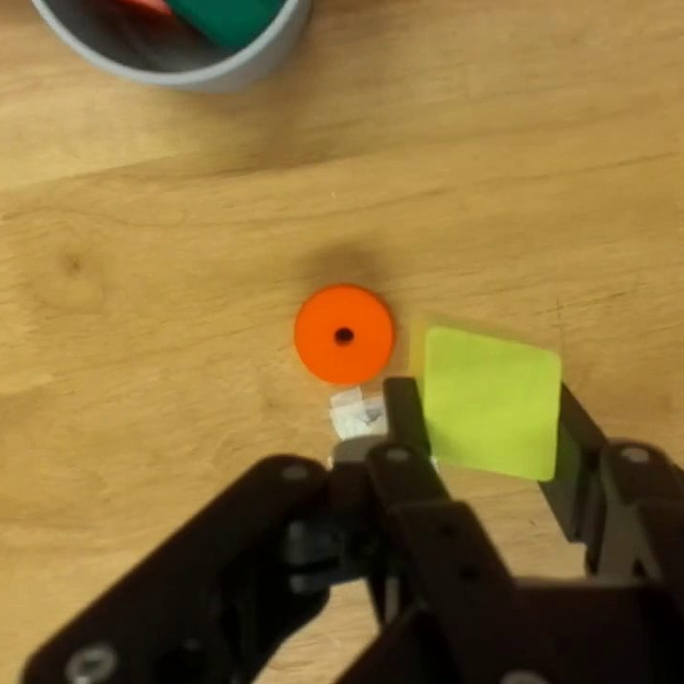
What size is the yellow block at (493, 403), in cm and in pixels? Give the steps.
True size ≈ 3.0 cm
Edge pixels: (419, 390), (559, 416)
Size in pixels = sqrt((559 - 419)^2 + (416 - 390)^2) = 142 px
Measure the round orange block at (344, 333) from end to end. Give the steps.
True size ≈ 4.0 cm
Edge pixels: (344, 284), (344, 387)
Size in pixels = 387 - 284 = 103 px
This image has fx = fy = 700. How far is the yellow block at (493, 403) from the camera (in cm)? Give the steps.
Depth = focal length * true size / size in pixels = 700 * 3.0 / 142 = 14.8 cm
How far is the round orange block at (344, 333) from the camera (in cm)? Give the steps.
Depth = focal length * true size / size in pixels = 700 * 4.0 / 103 = 27.2 cm
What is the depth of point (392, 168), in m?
0.26
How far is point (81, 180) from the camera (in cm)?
26.6
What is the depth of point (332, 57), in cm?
25.2
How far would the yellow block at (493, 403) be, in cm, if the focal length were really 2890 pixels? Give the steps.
Depth = focal length * true size / size in pixels = 2890 * 3.0 / 142 = 61.1 cm
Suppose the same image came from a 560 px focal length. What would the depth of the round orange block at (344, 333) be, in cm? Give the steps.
Depth = focal length * true size / size in pixels = 560 * 4.0 / 103 = 21.7 cm
